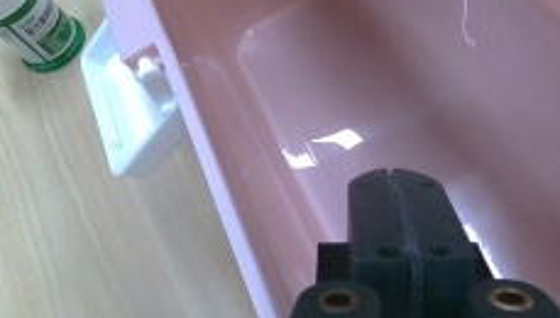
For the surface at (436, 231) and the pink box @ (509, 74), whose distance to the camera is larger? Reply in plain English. the pink box @ (509, 74)
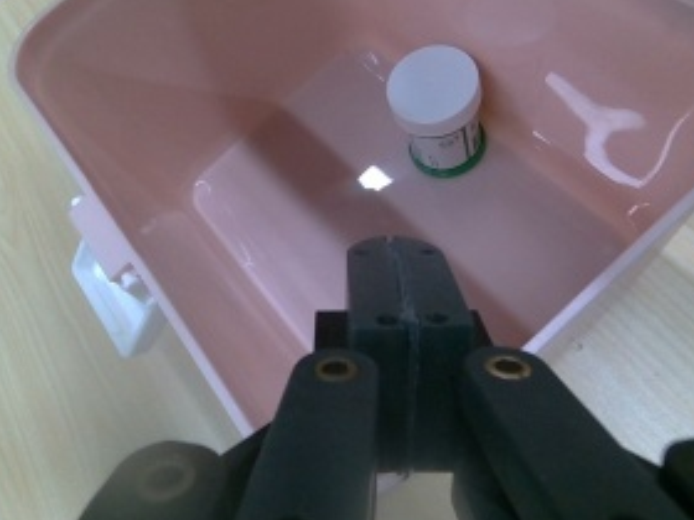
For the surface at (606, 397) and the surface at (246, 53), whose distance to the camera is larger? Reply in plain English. the surface at (246, 53)
